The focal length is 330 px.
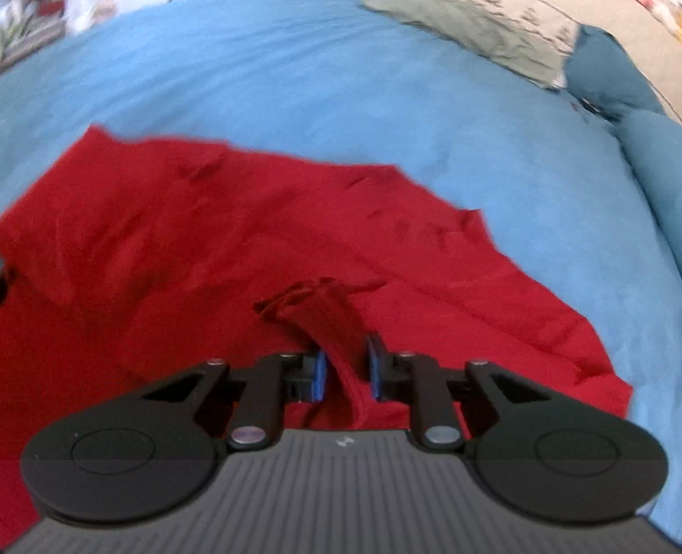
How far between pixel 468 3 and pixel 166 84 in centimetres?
116.8

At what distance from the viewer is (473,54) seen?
2.291ft

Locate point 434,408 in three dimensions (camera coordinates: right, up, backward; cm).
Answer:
(2.1, -3.0, -6.8)

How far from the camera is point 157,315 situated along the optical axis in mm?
141

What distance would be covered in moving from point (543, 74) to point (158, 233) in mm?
981

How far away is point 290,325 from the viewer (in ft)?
0.48

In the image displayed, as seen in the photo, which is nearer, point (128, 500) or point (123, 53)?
point (128, 500)

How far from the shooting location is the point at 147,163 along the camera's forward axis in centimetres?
20.6

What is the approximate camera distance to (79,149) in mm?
198

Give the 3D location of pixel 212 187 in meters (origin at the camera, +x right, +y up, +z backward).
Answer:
(-0.089, 0.061, -0.210)

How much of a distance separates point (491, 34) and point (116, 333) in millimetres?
1035

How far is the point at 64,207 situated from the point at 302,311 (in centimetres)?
18.8

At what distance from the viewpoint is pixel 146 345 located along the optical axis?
132mm

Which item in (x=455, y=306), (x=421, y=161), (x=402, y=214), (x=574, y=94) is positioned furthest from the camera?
(x=574, y=94)

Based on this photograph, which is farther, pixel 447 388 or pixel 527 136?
pixel 527 136

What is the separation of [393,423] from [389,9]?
3.307 ft

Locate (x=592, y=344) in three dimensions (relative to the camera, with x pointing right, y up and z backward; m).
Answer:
(0.180, -0.050, -0.183)

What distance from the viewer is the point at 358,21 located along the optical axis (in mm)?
637

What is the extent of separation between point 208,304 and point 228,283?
0.01 m

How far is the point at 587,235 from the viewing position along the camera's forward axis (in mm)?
299

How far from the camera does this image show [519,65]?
2.176 ft

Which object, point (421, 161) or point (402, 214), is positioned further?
point (421, 161)

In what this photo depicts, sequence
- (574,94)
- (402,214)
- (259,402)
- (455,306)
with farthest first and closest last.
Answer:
(574,94)
(402,214)
(455,306)
(259,402)
